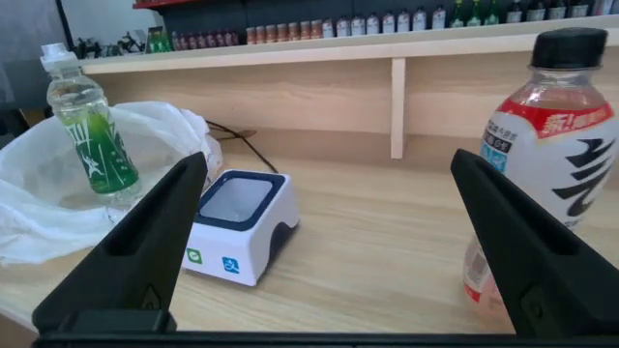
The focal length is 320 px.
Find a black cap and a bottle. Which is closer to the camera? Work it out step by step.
Black cap: pixel (568, 48), depth ~ 16.3 cm
Bottle: pixel (75, 98), depth ~ 43.6 cm
Depths: 16.3 < 43.6
Closer: black cap
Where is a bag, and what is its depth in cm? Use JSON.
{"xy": [56, 218], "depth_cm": 41.5}
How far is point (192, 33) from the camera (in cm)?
237.0
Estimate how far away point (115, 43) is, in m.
3.631
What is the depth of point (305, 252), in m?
0.352
